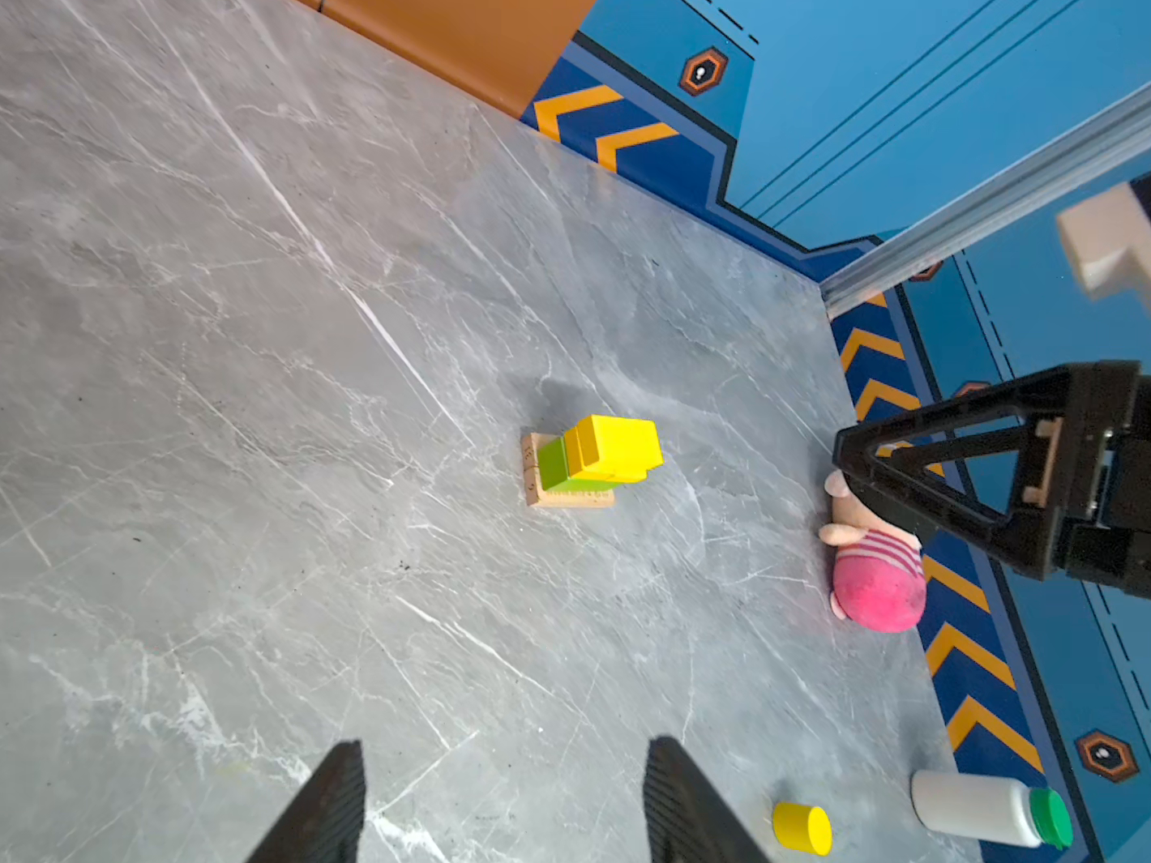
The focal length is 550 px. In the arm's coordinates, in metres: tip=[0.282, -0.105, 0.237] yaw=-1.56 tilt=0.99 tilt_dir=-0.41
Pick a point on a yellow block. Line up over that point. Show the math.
Yellow block: pixel (610, 446)
Going straight down, the gripper lands at: (258, 737)
Offset right in the picture ≈ 0.175 m
Offset up in the picture ≈ 0.157 m
Picture right, in the arm's axes = (cos(yaw), sin(yaw)) = (cos(-1.56), sin(-1.56)) = (0.011, -1.000)
Picture up, in the arm's axes = (-sin(yaw), cos(yaw)) = (1.000, 0.011)
Move = offset right × picture right + offset up × picture up = 0.175 × (0.011, -1.000) + 0.157 × (1.000, 0.011) = (0.159, -0.173) m
New position = tip + move = (0.282, -0.105) + (0.159, -0.173) = (0.441, -0.278) m
Distance to move = √(0.159² + (-0.173)²) = 0.235 m
Lined up before moving (within 0.02 m)? 0.235 ≥ 0.02, so no
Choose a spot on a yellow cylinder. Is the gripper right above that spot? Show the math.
Yellow cylinder: pixel (805, 831)
Going straight down, the gripper lands at: (258, 737)
Offset right in the picture ≈ 0.396 m
Offset up in the picture ≈ -0.071 m
Picture right, in the arm's axes = (cos(yaw), sin(yaw)) = (cos(-1.56), sin(-1.56)) = (0.011, -1.000)
Picture up, in the arm's axes = (-sin(yaw), cos(yaw)) = (1.000, 0.011)
Move = offset right × picture right + offset up × picture up = 0.396 × (0.011, -1.000) + (-0.071) × (1.000, 0.011) = (-0.067, -0.397) m
New position = tip + move = (0.282, -0.105) + (-0.067, -0.397) = (0.215, -0.502) m
Distance to move = √((-0.067)² + (-0.397)²) = 0.403 m
Lined up (within 0.02 m)? 0.403 ≥ 0.02, so no
